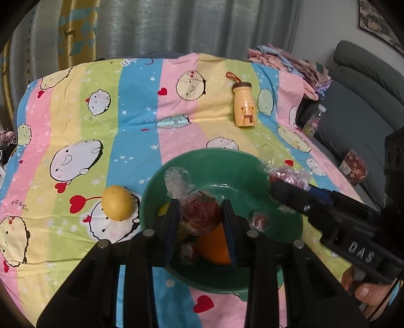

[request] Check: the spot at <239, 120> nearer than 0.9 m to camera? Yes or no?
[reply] yes
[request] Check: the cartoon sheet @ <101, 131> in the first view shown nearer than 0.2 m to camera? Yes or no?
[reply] no
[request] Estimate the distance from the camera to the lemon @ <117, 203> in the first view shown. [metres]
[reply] The z-distance from the camera to the lemon @ <117, 203> in the first view shown is 0.197 m.
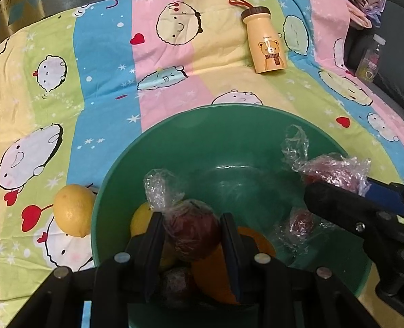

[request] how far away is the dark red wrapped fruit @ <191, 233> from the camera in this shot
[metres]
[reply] From the viewpoint of this photo, the dark red wrapped fruit @ <191, 233> is 0.104 m away.
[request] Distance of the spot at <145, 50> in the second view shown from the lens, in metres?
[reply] Seen from the camera, the spot at <145, 50> in the second view shown lies at a depth of 0.346 m.
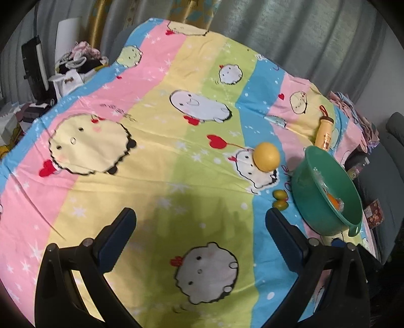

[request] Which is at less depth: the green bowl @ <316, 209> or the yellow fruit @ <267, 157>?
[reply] Measured from the camera, the closer of the green bowl @ <316, 209> and the yellow fruit @ <267, 157> is the green bowl.
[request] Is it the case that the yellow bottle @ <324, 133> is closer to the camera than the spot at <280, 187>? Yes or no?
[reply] no
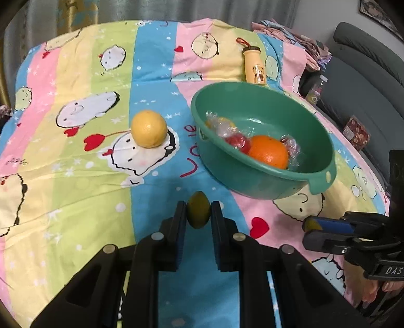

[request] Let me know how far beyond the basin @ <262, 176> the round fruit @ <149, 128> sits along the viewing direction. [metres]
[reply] The depth offset of the round fruit @ <149, 128> relative to the basin @ <262, 176> is 0.066 m.
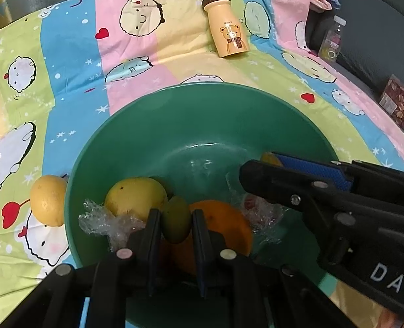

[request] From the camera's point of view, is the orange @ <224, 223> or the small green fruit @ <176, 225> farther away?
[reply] Seen from the camera, of the small green fruit @ <176, 225> and the orange @ <224, 223> the further one is the orange.
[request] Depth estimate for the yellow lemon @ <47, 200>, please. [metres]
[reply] The distance between the lens and the yellow lemon @ <47, 200> is 0.153 m.
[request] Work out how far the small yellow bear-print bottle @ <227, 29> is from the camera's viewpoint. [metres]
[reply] The small yellow bear-print bottle @ <227, 29> lies at roughly 0.335 m from the camera.
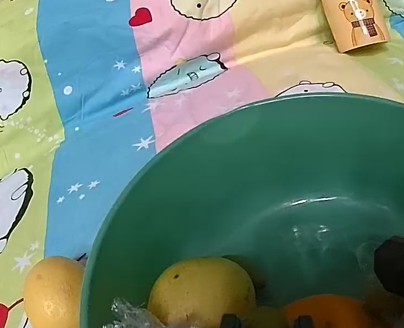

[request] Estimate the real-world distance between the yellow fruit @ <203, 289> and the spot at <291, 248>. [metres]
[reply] Measured in 3D, the distance from the yellow fruit @ <203, 289> to the spot at <291, 248> is 0.075 m.
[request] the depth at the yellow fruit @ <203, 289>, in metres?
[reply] The range from the camera to the yellow fruit @ <203, 289> is 0.146 m.
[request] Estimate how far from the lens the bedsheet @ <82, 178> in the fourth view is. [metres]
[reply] Relative to the camera, the bedsheet @ <82, 178> in the fourth view sits at a depth of 0.170 m.
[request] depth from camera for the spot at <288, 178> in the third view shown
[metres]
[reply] The spot at <288, 178> in the third view shown sits 0.297 m from the camera.
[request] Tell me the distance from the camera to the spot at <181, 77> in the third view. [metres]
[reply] The spot at <181, 77> in the third view has a depth from the camera of 0.429 m.
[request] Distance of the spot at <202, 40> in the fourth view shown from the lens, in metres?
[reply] From the lens, the spot at <202, 40> in the fourth view shown is about 0.377 m away.
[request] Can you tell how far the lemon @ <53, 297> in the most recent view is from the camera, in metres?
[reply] The z-distance from the camera to the lemon @ <53, 297> in the most recent view is 0.178 m.
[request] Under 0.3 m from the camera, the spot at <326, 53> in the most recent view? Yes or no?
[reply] no
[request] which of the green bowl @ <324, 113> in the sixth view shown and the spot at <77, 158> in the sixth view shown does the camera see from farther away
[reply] Seen from the camera, of the green bowl @ <324, 113> in the sixth view shown and the spot at <77, 158> in the sixth view shown the further one is the spot at <77, 158> in the sixth view shown.
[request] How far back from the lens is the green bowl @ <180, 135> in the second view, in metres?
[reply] Seen from the camera, the green bowl @ <180, 135> in the second view lies at a depth of 0.195 m.
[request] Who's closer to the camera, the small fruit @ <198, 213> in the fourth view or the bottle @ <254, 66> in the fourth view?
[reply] Of the small fruit @ <198, 213> in the fourth view and the bottle @ <254, 66> in the fourth view, nearest the camera position is the small fruit.
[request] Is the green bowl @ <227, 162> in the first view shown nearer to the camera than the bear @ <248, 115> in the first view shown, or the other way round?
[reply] Looking at the bear @ <248, 115> in the first view shown and the green bowl @ <227, 162> in the first view shown, what sits nearer the lens is the green bowl.
